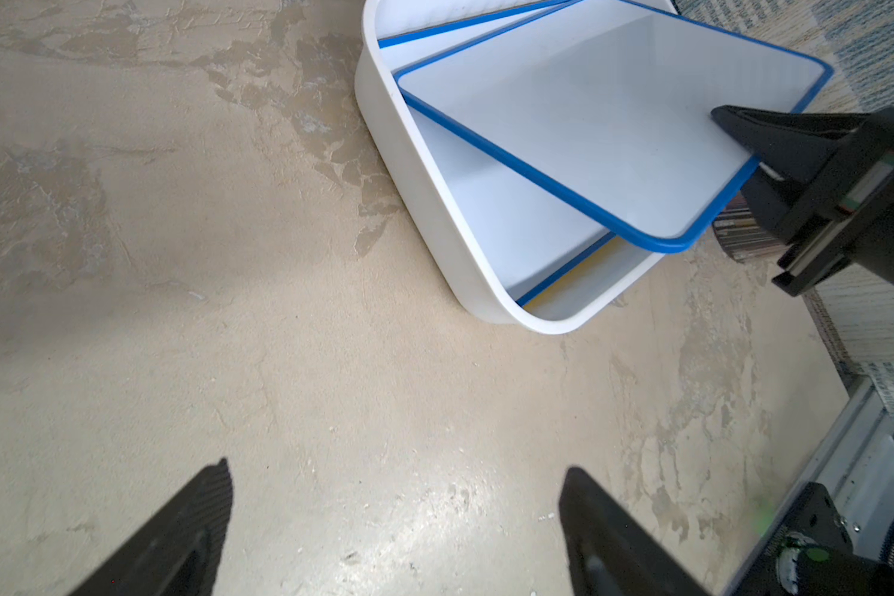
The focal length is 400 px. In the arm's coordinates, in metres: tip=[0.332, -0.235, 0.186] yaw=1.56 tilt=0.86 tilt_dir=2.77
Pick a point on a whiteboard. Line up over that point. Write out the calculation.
Whiteboard: at (606, 117)
Where the gripper would land: (293, 436)
Offset right in the picture ≈ 0.177 m
Offset up in the picture ≈ 0.186 m
Picture right, in the arm's axes = (cos(yaw), sin(yaw)) = (cos(1.56), sin(1.56)) = (0.011, 1.000)
Picture up, in the arm's axes = (-sin(yaw), cos(yaw)) = (-1.000, 0.011)
Move = offset right * picture right + offset up * picture up = 0.177 * (0.011, 1.000) + 0.186 * (-1.000, 0.011) = (-0.184, 0.179) m
Target = tip + move = (0.332, -0.235) + (-0.184, 0.179) = (0.148, -0.056) m
Distance to move = sqrt((-0.184)^2 + 0.179^2) = 0.257 m
Lined up before the move (within 0.02 m)? 0.257 >= 0.02, so no
